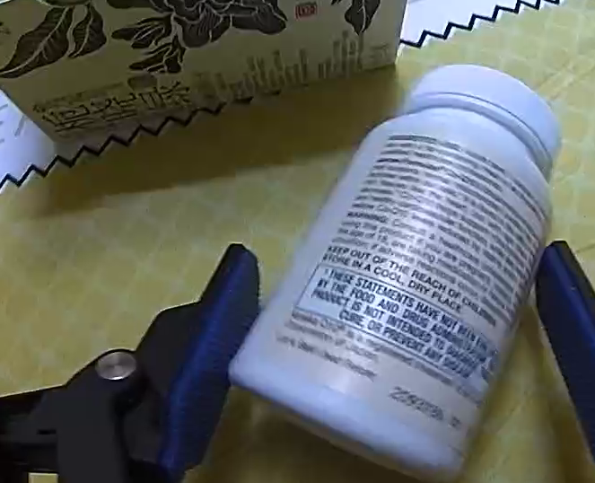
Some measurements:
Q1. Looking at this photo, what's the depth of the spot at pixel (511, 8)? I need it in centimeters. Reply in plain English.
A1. In camera coordinates, the spot at pixel (511, 8) has a depth of 17.1 centimeters.

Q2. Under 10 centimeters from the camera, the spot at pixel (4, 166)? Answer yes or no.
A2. No

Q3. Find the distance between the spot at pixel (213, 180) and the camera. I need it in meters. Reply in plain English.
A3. The spot at pixel (213, 180) has a depth from the camera of 0.155 meters.

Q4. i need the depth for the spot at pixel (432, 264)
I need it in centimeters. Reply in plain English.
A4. Seen from the camera, the spot at pixel (432, 264) lies at a depth of 9.3 centimeters.

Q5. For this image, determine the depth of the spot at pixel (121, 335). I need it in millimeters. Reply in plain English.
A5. Relative to the camera, the spot at pixel (121, 335) sits at a depth of 137 millimeters.

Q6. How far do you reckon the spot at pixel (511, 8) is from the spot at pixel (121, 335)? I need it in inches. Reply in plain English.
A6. Going straight from the spot at pixel (511, 8) to the spot at pixel (121, 335) covers 6.5 inches.

